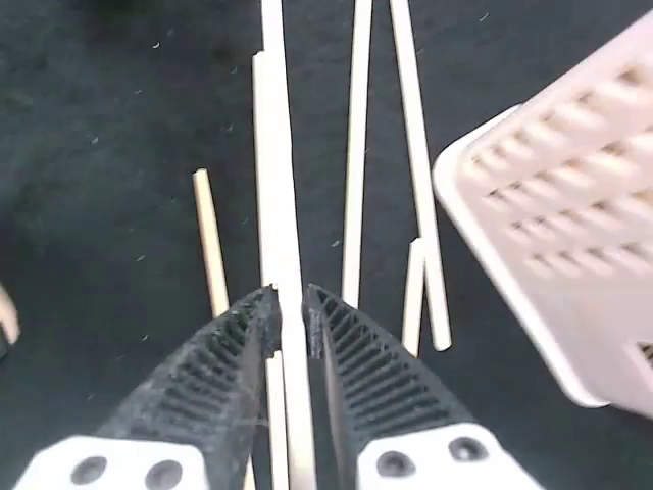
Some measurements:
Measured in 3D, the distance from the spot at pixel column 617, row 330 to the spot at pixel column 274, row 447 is 13.7 cm.
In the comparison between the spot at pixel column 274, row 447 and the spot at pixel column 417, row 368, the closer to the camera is the spot at pixel column 417, row 368.
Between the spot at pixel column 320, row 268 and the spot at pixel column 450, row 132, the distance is 9.3 cm.
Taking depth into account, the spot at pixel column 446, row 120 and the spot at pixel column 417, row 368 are 16.0 cm apart.
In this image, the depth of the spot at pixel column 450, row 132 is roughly 22.5 cm.
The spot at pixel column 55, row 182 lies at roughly 19.2 cm from the camera.
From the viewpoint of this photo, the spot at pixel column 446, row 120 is 22.6 cm away.
